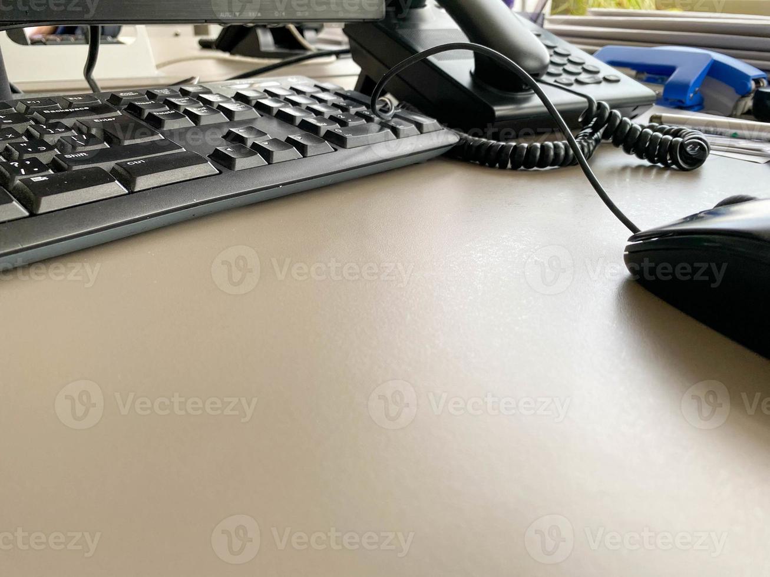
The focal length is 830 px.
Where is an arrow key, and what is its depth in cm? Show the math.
Position in the image: (237, 157)
Edge pixels: (211, 153), (266, 162)
Apparent span = √((266 - 211)² + (162 - 153)²) = 56 px
Real span ≈ 1.7 cm
Distance from the camera = focal length · real span / apparent span = 830 · 1.7 / 56 = 25.2 cm
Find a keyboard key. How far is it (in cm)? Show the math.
Position in the image: (113, 155)
Edge pixels: (53, 163), (179, 146)
Apparent span = √((179 - 53)² + (163 - 146)²) = 127 px
Real span ≈ 3.7 cm
Distance from the camera = focal length · real span / apparent span = 830 · 3.7 / 127 = 24.2 cm
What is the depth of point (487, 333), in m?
0.207
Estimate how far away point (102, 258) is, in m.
0.226
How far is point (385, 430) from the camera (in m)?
0.177
